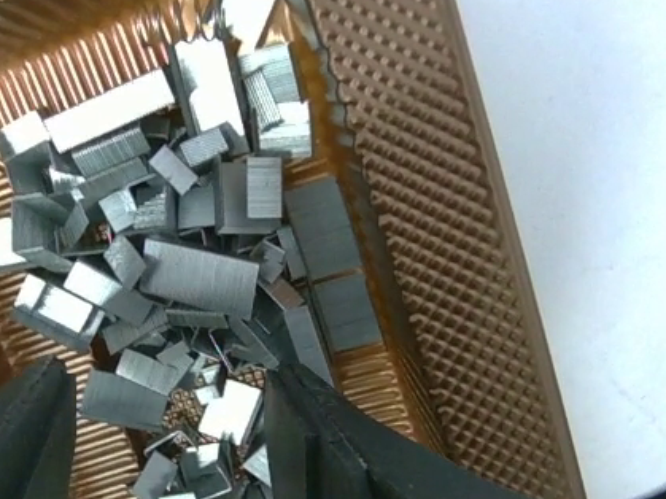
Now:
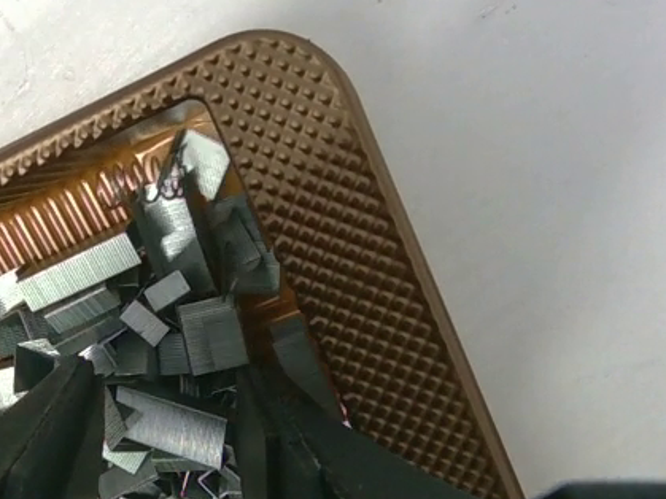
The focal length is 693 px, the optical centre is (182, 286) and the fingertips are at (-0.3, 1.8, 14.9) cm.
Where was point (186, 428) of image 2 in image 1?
[211, 276]
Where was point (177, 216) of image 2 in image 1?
[214, 64]
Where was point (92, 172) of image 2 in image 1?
[128, 12]
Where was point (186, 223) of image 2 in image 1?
[224, 72]
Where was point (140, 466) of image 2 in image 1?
[150, 315]
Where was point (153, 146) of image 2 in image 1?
out of view
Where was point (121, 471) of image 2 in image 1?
[128, 324]
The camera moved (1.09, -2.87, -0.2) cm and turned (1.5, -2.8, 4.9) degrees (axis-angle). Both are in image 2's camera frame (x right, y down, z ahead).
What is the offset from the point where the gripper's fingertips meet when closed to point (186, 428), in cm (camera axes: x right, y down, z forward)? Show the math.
Match in image 1: (211, 276)
Lens distortion: small
Corrected for the turn = (211, 276) rotated by (-1.5, 2.8, -4.9) degrees = (245, 290)
Parallax in y = 290 - 428 = -138 px
Pixels from centre = 290 - 286 = 4 px
Depth = (focal length × move down - pixels from centre × move ahead) / parallax = (693 × (-2.87) - 4 × (-0.2)) / (-138) = (-1988.91 - (-0.8)) / (-138) = -1988.11 / (-138) = 14.4 cm
Right of the camera = (x - centre x) × depth / focal length = (186 - 182) × 14.4 / 693 = 0.1 cm
Down from the camera = (y - centre y) × depth / focal length = (428 - 286) × 14.4 / 693 = 3.0 cm
Offset = (right, down, depth) - fingertips = (0.1, 3.0, 14.4) - (-0.3, 1.8, 14.9) = (0.4, 1.2, -0.5) cm
Between the fingers? yes
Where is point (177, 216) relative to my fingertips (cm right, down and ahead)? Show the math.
Match in image 1: (214, 64)
Lens distortion: small
Corrected for the turn = (214, 64) rotated by (-1.5, 2.8, -4.9) degrees = (229, 80)
Parallax in y = 80 - 216 = -136 px
Pixels from centre = 80 - 286 = -206 px
Depth = (focal length × move down - pixels from centre × move ahead) / parallax = (693 × (-2.87) - (-206) × (-0.2)) / (-136) = (-1988.91 - 41.2) / (-136) = -2030.11 / (-136) = 14.9 cm
Right of the camera = (x - centre x) × depth / focal length = (177 - 182) × 14.9 / 693 = -0.1 cm
Down from the camera = (y - centre y) × depth / focal length = (216 - 286) × 14.9 / 693 = -1.5 cm
Offset = (right, down, depth) - fingertips = (-0.1, -1.5, 14.9) - (-0.3, 1.8, 14.9) = (0.2, -3.3, 0.0) cm
Between the fingers? no
